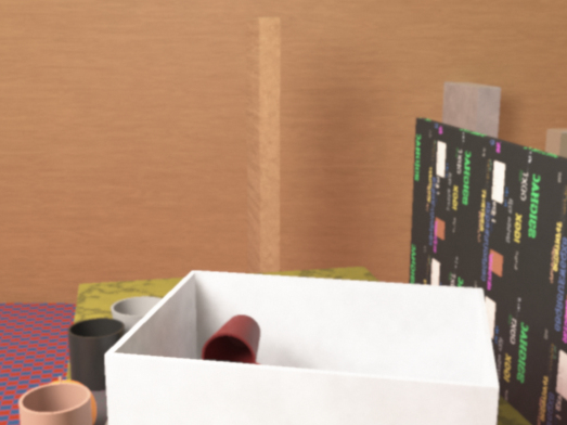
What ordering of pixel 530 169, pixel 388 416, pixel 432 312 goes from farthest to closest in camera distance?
pixel 530 169 → pixel 432 312 → pixel 388 416

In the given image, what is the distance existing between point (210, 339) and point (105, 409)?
0.22 meters

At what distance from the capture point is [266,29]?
8.265ft

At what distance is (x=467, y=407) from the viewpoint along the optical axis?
75.3 cm

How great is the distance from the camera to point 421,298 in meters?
1.04

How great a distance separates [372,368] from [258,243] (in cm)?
164.8

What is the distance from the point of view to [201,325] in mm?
1114

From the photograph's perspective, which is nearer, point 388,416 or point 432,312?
point 388,416

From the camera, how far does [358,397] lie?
77.2 centimetres

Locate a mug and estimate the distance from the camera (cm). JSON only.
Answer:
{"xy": [92, 349], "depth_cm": 109.7}

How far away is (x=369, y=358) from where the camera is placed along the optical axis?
1076 mm

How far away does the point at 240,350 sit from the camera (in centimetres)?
101.8

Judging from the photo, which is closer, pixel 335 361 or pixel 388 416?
pixel 388 416

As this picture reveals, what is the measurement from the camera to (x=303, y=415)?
31.05 inches

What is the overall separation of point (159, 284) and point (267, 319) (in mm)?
541

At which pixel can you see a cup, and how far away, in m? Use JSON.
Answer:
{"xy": [232, 345], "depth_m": 1.022}

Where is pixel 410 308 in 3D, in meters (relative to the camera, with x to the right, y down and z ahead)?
(0.171, 0.129, 1.048)

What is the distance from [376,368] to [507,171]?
42.3 centimetres

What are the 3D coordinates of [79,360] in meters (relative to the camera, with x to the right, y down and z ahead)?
(-0.288, 0.209, 1.105)
